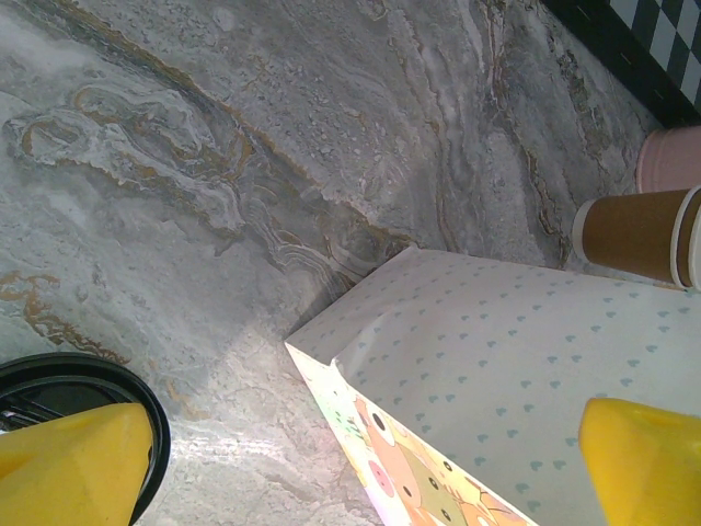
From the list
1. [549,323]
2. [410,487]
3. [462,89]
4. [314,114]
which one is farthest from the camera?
[462,89]

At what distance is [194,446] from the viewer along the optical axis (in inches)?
9.12

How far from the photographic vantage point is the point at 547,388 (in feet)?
0.502

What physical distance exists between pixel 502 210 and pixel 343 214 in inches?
6.14

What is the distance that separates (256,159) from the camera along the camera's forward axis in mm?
229

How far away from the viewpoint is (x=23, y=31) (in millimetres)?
168

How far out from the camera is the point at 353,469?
0.985 feet

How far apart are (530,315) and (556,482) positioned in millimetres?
77

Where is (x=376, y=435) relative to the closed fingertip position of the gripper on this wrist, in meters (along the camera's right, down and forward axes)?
(0.008, 0.047, 0.111)

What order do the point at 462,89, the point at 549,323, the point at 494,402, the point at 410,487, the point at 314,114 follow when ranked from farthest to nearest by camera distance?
the point at 462,89 > the point at 314,114 > the point at 410,487 > the point at 549,323 > the point at 494,402

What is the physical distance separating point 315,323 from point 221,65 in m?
0.146

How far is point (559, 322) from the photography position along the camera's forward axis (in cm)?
17.7

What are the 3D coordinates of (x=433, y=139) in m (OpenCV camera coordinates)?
(0.054, -0.086, 0.299)

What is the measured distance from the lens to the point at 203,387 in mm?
230

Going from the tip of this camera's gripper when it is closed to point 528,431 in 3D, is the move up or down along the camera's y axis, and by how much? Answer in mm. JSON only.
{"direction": "down", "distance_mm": 21}

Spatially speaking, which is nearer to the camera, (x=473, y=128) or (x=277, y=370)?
(x=277, y=370)

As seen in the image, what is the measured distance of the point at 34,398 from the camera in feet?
0.575

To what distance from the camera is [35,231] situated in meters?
0.179

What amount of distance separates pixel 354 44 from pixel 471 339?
0.182 meters

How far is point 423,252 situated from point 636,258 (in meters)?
0.217

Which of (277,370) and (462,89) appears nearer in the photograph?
(277,370)

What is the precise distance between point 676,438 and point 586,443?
0.078 feet

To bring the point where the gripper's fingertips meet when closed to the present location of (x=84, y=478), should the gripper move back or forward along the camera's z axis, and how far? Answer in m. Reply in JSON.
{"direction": "back", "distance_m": 0.019}

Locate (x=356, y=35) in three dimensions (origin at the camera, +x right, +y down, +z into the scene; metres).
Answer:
(0.000, -0.135, 0.253)

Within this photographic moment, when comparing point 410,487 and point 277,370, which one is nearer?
point 410,487

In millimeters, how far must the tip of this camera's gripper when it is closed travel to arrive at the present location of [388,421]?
90

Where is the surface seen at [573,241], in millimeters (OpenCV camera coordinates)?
(213, -22, 419)
